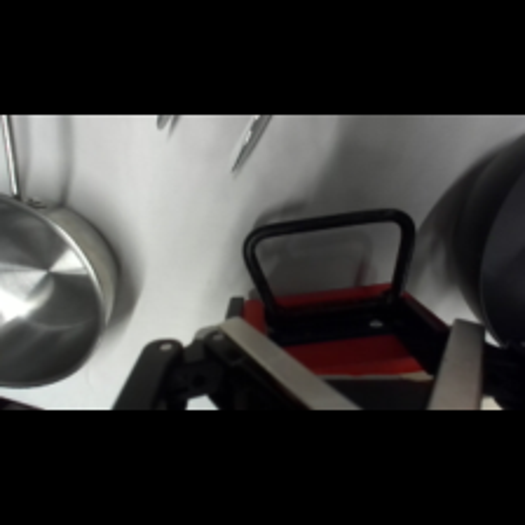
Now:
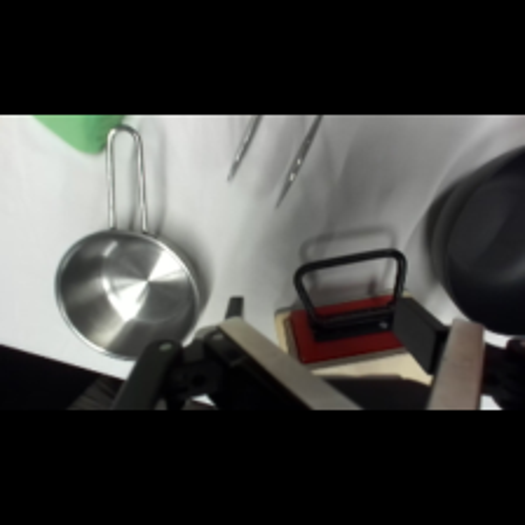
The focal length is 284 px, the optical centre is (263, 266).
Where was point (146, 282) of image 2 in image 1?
[45, 272]
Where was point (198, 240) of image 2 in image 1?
[120, 216]
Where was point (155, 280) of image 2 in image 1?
[60, 270]
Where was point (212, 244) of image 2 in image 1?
[141, 224]
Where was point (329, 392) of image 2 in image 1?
on the gripper
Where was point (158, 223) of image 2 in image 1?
[62, 190]
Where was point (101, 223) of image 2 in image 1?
out of view
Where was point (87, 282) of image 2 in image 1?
out of view
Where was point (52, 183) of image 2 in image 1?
out of view
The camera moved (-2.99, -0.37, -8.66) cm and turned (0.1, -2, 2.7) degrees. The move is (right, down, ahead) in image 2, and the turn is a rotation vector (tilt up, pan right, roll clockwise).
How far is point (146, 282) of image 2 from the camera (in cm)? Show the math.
In image 1: (45, 272)
Lens distortion: small
Corrected for the turn = (45, 272) rotated by (-0.1, 2, -2.7) degrees = (61, 282)
Parallax in x = 61 - 146 = -85 px
Pixels from centre = 61 - 263 = -202 px
Depth = (focal length * move right - pixels from centre * move ahead) / parallax = (284 * (-2.99) - (-202) * (-8.66)) / (-85) = (-849.16 - 1749.32) / (-85) = -2598.48 / (-85) = 30.6 cm
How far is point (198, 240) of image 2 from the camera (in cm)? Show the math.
In image 1: (120, 216)
Lens distortion: small
Corrected for the turn = (120, 216) rotated by (-0.1, 2, -2.7) degrees = (130, 224)
Parallax in x = 130 - 198 = -68 px
Pixels from centre = 130 - 263 = -133 px
Depth = (focal length * move right - pixels from centre * move ahead) / parallax = (284 * (-2.99) - (-133) * (-8.66)) / (-68) = (-849.16 - 1151.78) / (-68) = -2000.94 / (-68) = 29.4 cm
